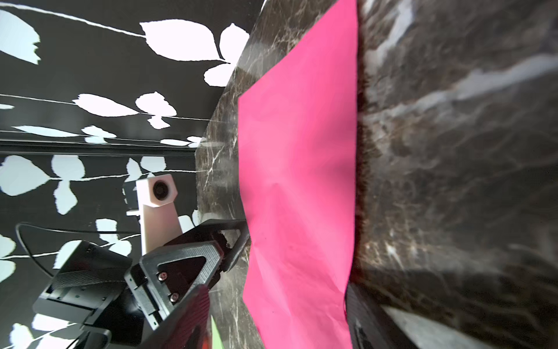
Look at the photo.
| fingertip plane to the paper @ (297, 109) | 74 millimetres |
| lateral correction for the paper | 13 millimetres right |
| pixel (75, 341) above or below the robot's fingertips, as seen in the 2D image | below |
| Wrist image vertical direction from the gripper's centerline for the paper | up |
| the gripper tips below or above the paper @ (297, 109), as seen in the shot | below |
